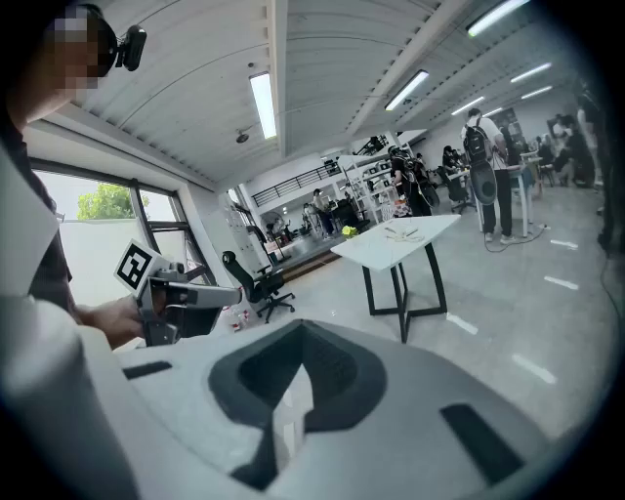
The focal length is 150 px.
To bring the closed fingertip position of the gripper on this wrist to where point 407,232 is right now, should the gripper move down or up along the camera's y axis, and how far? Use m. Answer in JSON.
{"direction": "up", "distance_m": 0.149}

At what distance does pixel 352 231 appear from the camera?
992 mm

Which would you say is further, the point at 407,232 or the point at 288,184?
the point at 288,184

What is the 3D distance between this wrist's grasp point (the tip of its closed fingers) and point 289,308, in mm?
2181

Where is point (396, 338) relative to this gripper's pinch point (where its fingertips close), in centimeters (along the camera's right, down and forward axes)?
(70.8, 62.8, 81.6)

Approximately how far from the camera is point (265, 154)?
300.6 cm

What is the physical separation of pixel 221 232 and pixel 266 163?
6.781 ft

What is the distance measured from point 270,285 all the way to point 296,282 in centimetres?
117.1

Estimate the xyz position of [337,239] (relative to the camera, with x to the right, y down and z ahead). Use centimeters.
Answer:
(84.8, -26.0, 384.7)

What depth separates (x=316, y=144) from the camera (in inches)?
128.52

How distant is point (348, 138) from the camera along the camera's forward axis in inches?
129.95

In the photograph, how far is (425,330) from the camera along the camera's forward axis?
32.91 inches

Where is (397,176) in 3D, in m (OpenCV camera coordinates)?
(1.459, -1.157, 1.963)

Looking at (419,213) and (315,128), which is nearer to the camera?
(419,213)

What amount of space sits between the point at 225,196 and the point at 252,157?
1558 mm

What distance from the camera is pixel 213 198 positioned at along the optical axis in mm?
3014

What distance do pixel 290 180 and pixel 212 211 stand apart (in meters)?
2.95

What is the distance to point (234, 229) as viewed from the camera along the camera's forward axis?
2.46 meters

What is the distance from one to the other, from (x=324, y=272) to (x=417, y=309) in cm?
189.4

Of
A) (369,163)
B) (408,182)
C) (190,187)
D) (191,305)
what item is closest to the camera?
(191,305)

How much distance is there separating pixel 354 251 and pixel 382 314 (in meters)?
0.77

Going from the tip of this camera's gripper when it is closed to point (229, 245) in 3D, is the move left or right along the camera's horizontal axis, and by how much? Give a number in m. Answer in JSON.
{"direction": "left", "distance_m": 1.252}

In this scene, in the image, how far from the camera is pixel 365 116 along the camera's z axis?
8.117ft

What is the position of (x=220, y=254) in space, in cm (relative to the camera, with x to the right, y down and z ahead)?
(-145.3, 8.3, 232.0)

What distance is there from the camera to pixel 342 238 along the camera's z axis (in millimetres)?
3815

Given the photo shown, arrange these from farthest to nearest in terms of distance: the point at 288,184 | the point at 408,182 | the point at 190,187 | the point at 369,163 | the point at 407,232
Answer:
the point at 288,184 → the point at 369,163 → the point at 190,187 → the point at 408,182 → the point at 407,232

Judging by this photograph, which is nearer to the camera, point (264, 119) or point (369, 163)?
point (264, 119)
